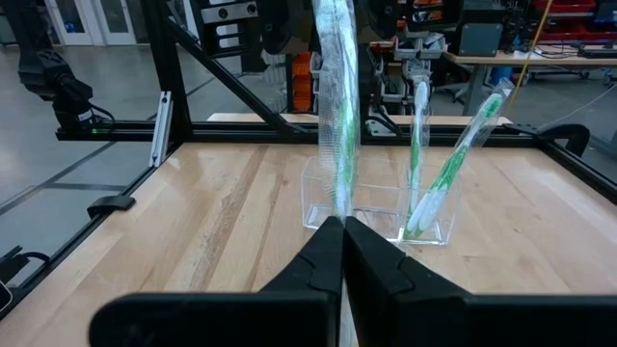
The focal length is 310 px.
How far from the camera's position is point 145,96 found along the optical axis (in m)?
3.14

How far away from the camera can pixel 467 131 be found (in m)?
0.36

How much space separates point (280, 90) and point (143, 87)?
172.0cm

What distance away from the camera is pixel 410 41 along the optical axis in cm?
195.9

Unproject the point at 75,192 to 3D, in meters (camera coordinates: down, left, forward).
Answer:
(0.103, 1.439, 1.905)

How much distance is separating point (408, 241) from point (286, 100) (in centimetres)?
238.4

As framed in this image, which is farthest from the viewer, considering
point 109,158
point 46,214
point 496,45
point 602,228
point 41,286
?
point 109,158

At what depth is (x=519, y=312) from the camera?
35 millimetres

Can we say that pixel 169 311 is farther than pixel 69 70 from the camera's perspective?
No

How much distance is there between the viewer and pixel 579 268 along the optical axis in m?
0.34

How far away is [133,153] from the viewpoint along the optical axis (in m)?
2.37

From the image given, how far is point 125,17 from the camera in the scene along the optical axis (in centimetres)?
452.5

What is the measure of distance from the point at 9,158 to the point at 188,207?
2791 mm

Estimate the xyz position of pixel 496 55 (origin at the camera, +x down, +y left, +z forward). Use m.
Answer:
(-0.756, -1.180, 1.951)

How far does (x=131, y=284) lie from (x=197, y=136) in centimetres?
37.2

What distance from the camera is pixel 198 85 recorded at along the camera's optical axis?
349.2 cm

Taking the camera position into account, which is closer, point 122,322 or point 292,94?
point 122,322
